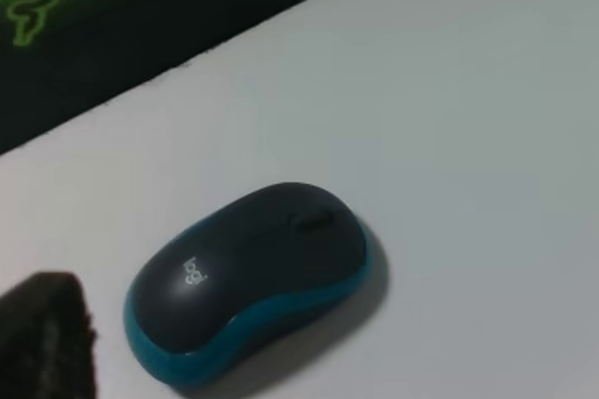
State the distance between the gripper fingertips and the mouse.
[a] 15.8 cm
[b] 26.8 cm
[c] 9.3 cm
[d] 45.5 cm
[b] 26.8 cm
